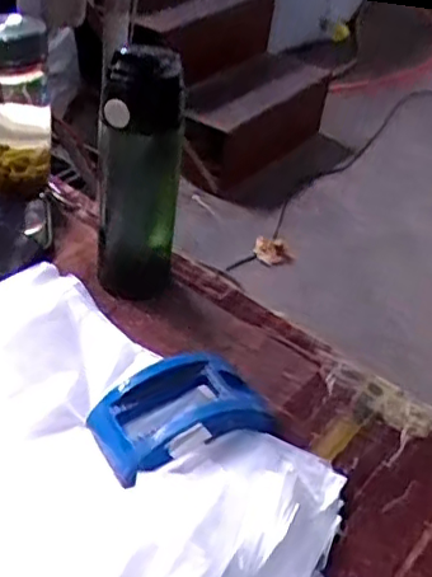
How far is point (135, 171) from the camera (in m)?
0.59
